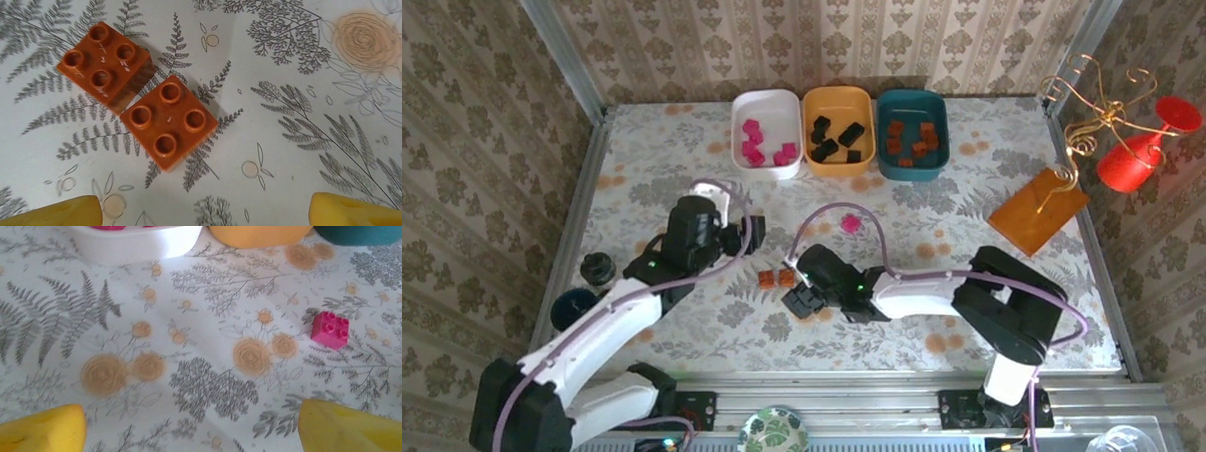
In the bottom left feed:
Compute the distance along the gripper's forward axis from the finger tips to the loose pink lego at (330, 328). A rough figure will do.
194 mm

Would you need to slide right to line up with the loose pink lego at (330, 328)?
Yes

